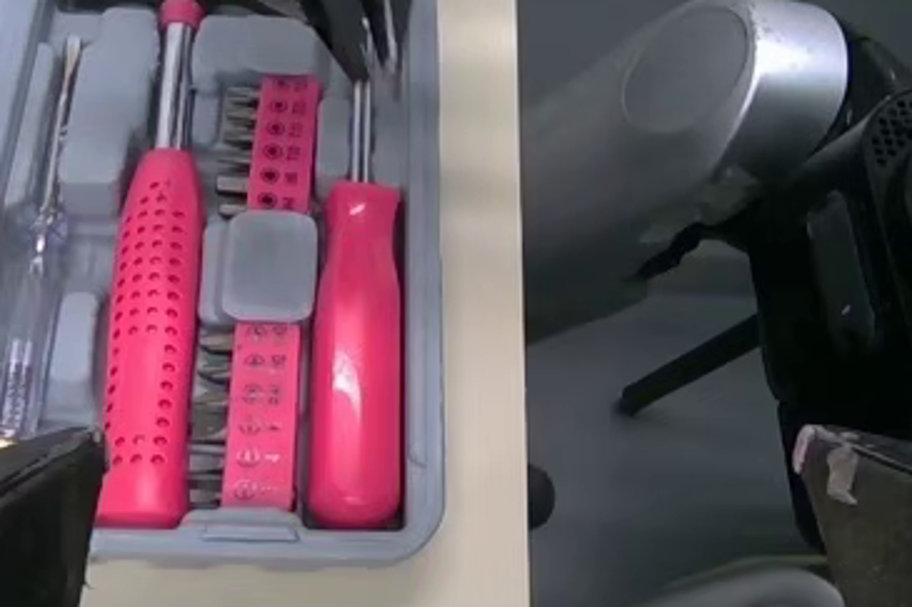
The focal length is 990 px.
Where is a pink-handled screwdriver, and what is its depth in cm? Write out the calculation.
Position in the image: (353, 460)
Opposite edges: (318, 305), (401, 305)
Size in pixels = 401 - 318 = 83 px
Actual size ≈ 2.0 cm
Depth = focal length * actual size / size in pixels = 990 * 2.0 / 83 = 23.9 cm
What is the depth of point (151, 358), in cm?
23.2
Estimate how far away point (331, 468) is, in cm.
22.4
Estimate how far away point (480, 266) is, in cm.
27.3
